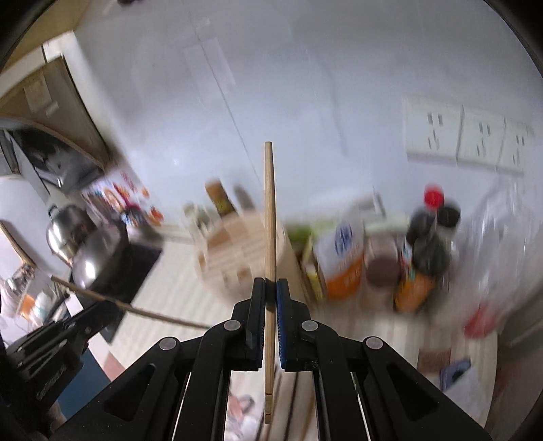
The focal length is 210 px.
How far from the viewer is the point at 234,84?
0.256 m

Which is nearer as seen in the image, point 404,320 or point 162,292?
point 404,320

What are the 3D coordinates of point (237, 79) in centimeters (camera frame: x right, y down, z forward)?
(-5.0, -22.4, 24.8)

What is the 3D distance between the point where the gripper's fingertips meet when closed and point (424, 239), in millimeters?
236

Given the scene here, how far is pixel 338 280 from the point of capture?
336mm

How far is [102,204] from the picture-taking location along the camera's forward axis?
2.685 feet

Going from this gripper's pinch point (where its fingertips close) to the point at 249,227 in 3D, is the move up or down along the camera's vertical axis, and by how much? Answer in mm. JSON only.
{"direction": "up", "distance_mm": 43}

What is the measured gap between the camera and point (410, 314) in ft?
1.041

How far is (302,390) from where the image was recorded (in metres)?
0.297

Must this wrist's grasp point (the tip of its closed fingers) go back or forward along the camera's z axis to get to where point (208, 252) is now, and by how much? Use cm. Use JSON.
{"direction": "forward", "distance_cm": 18.1}

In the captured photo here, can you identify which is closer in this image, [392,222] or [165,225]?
[392,222]

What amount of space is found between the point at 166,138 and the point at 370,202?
0.420m

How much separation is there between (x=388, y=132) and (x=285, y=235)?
210mm

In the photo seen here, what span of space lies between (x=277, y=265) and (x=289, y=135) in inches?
7.68

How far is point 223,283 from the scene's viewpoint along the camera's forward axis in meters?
0.267

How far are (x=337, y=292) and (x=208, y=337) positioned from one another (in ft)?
1.077

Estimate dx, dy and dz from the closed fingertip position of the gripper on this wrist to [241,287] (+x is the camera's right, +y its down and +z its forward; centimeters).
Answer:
(-3.9, 3.4, 13.0)

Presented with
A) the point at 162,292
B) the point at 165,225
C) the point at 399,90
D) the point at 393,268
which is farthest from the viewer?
the point at 165,225

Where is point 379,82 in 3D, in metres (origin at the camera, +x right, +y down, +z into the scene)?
(0.136, -0.189, 0.190)

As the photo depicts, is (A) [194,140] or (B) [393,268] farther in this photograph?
(A) [194,140]

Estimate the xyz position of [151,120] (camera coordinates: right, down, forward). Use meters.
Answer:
(-0.253, -0.236, 0.347)

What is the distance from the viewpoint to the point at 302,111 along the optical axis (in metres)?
0.264

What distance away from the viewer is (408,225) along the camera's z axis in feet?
1.043

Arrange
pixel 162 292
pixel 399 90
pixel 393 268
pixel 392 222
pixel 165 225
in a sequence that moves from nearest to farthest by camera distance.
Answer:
1. pixel 399 90
2. pixel 393 268
3. pixel 392 222
4. pixel 162 292
5. pixel 165 225

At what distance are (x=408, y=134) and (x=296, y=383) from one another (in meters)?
0.445

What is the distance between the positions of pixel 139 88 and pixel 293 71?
12.23 inches

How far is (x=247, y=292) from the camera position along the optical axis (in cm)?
26.6
